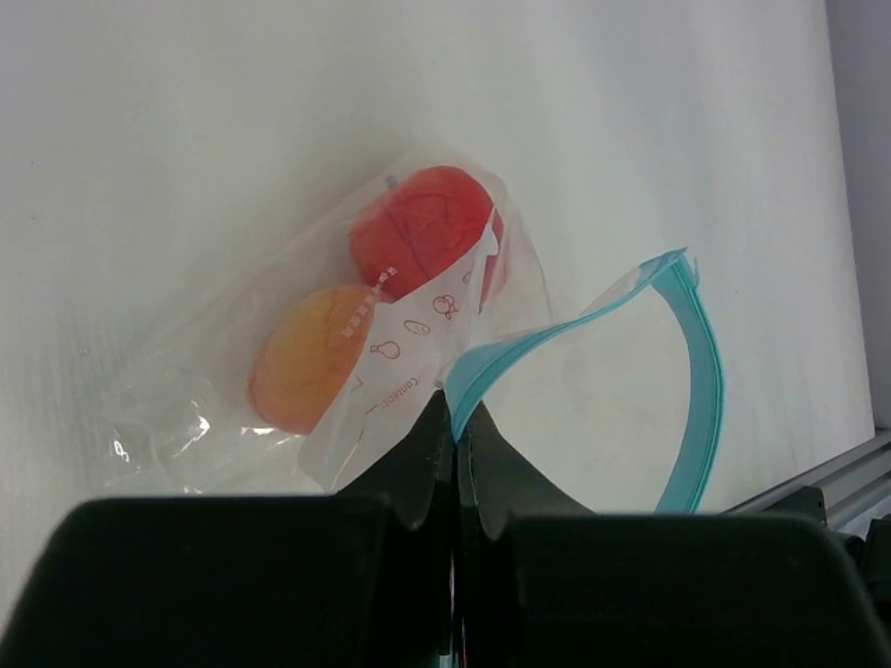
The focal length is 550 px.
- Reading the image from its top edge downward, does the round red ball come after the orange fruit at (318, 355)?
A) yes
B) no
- B
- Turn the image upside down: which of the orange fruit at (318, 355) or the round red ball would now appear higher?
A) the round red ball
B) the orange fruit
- B
